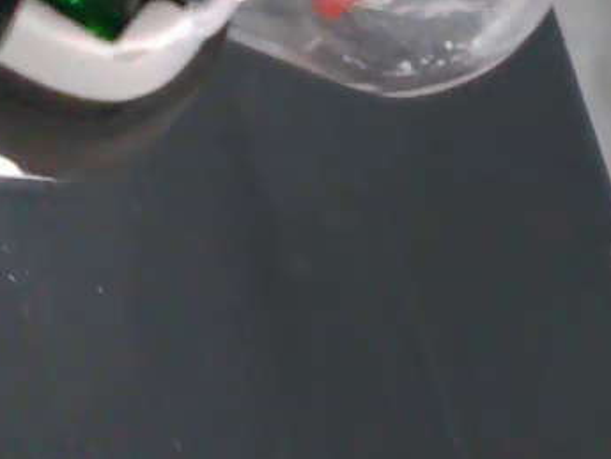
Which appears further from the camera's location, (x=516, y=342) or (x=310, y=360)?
(x=516, y=342)

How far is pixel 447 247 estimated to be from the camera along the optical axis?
2.009ft

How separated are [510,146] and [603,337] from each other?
144 millimetres

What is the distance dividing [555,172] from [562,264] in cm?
7.3

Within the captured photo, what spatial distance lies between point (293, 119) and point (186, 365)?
16.2cm

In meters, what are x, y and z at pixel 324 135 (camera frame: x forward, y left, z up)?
(0.561, -0.010, 0.048)

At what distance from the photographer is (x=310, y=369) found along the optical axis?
488 millimetres

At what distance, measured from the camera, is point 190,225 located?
1.522ft

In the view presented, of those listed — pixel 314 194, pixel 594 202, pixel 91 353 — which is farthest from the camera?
pixel 594 202

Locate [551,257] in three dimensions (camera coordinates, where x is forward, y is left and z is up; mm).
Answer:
(704, -161, -19)

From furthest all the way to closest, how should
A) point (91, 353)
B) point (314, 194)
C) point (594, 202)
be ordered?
point (594, 202) > point (314, 194) > point (91, 353)

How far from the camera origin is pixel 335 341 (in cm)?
50.9

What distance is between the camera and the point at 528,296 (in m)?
0.665

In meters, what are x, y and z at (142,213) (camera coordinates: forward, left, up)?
(0.445, 0.066, 0.006)

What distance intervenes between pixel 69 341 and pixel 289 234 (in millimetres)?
145

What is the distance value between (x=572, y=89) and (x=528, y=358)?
27.0 centimetres

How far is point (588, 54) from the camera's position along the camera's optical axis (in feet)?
3.681

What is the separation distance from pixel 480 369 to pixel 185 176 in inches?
8.59

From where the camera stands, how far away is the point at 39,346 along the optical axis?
0.386 metres

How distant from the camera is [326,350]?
50.1 centimetres

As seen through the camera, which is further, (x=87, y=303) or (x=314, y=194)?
(x=314, y=194)

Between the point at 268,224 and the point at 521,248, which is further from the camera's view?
the point at 521,248

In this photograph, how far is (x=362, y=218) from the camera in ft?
1.838
